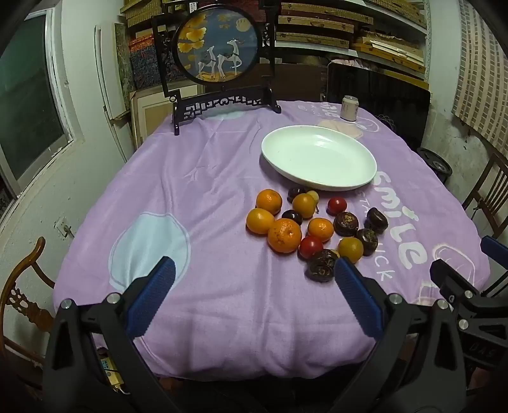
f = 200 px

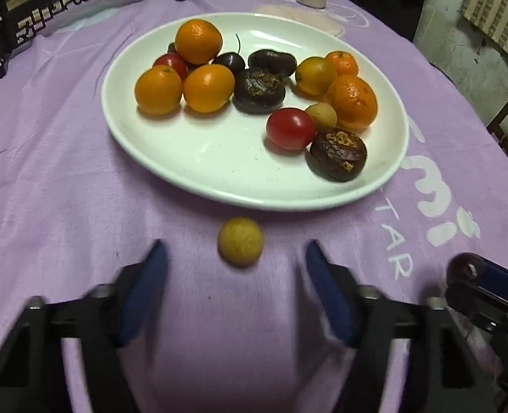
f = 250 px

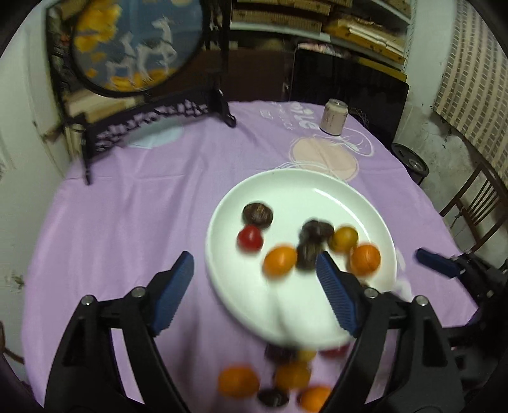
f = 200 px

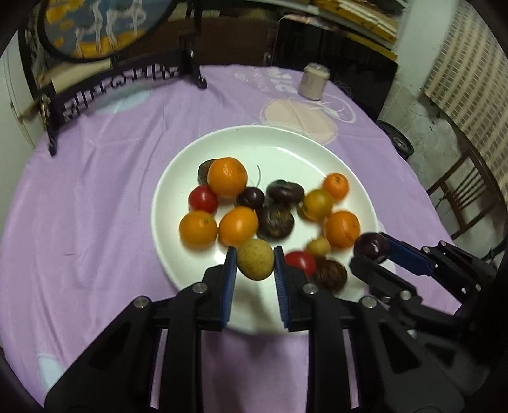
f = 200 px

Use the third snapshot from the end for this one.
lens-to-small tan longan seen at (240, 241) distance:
12.2cm
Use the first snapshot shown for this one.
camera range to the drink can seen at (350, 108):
58.9cm
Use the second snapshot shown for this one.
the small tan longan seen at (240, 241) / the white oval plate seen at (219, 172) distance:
5.1cm
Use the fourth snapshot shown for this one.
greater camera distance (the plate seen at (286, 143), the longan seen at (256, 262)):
The plate
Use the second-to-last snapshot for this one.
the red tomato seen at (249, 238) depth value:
22.1cm
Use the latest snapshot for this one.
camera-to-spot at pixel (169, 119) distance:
29.9cm
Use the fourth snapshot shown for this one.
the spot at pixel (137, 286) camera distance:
15.4cm
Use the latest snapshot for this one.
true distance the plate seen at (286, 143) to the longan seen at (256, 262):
20.8cm
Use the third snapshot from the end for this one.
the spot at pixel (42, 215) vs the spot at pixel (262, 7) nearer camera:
The spot at pixel (42, 215)
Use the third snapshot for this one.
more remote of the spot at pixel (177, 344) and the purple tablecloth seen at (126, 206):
The purple tablecloth seen at (126, 206)
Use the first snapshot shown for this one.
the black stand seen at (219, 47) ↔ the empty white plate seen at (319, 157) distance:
48.1cm
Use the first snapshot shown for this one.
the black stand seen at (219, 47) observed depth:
48.3cm
